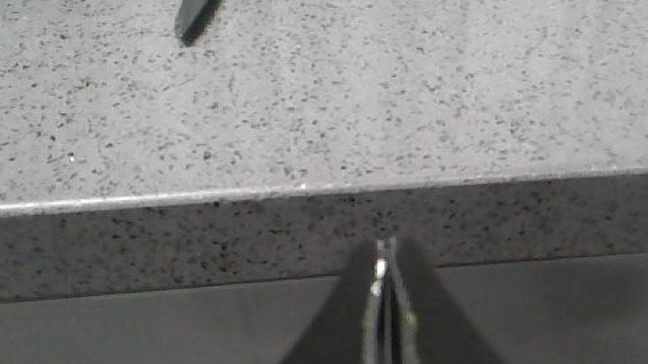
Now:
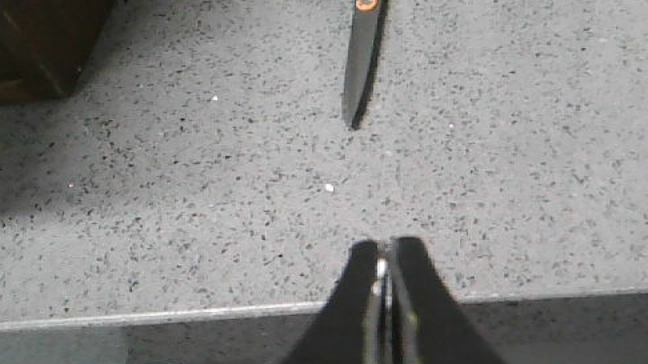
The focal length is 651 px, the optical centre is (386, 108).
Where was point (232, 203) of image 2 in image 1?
[21, 107]
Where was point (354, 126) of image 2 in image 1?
[186, 43]
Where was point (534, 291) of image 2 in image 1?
[373, 182]
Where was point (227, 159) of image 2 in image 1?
[24, 68]
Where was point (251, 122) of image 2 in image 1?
[63, 37]
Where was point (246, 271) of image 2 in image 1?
[21, 168]
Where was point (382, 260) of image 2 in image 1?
on the gripper
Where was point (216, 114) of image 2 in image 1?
[22, 30]
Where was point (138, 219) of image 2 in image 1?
out of view
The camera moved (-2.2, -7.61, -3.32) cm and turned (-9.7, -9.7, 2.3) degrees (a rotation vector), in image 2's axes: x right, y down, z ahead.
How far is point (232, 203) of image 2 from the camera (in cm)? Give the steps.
Same point in image 1: (21, 107)
Lens distortion: small
Without the rotation = (21, 107) rotated by (9.7, 9.7, -2.3) degrees = (149, 11)
Shift in y = 11 − 203 = -192 px
Pixels from centre = 11 − 108 = -97 px
Depth = (focal length × move down − pixels from centre × move ahead) ÷ shift = (651 × (-7.61) − (-97) × (-3.32)) ÷ (-192) = (-4954.11 − 322.04) ÷ (-192) = -5276.15 ÷ (-192) = 27.5 cm
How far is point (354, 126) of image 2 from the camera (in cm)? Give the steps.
Same point in image 1: (186, 43)
Lens distortion: small
Without the rotation = (186, 43) rotated by (9.7, 9.7, -2.3) degrees = (293, -61)
Shift in y = -61 − 126 = -187 px
Pixels from centre = -61 − 108 = -169 px
Depth = (focal length × move down − pixels from centre × move ahead) ÷ shift = (651 × (-7.61) − (-169) × (-3.32)) ÷ (-187) = (-4954.11 − 561.08) ÷ (-187) = -5515.19 ÷ (-187) = 29.5 cm
